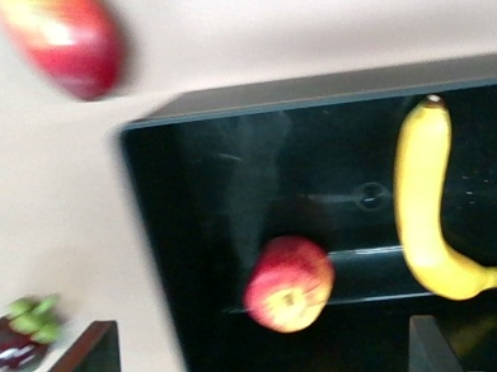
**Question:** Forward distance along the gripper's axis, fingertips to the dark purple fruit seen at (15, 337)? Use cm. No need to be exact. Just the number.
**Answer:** 26

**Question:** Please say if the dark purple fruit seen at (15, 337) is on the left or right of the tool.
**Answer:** left

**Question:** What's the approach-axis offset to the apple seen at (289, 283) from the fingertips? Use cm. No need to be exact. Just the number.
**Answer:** 22

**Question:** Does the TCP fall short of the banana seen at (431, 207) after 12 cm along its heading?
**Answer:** Yep

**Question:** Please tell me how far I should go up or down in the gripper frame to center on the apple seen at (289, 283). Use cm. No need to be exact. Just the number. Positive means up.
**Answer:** -7

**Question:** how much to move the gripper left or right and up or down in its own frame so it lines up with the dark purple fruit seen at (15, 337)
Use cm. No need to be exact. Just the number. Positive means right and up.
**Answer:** -25, -14

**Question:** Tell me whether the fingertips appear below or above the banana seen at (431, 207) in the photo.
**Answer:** Below

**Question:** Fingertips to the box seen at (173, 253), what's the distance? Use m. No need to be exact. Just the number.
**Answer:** 0.23

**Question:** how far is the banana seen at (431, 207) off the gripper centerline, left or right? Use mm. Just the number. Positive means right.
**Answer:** +116

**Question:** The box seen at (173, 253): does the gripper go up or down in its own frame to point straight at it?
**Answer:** down

